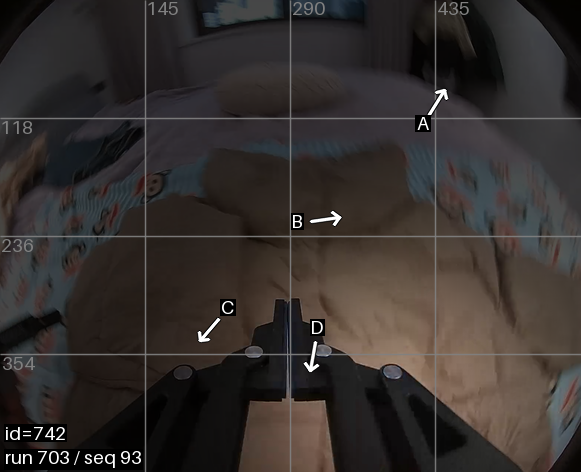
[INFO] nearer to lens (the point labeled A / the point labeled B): point labeled B
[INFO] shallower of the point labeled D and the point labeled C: point labeled D
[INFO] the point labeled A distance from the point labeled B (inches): 62.8
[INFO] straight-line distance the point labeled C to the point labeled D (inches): 4.5
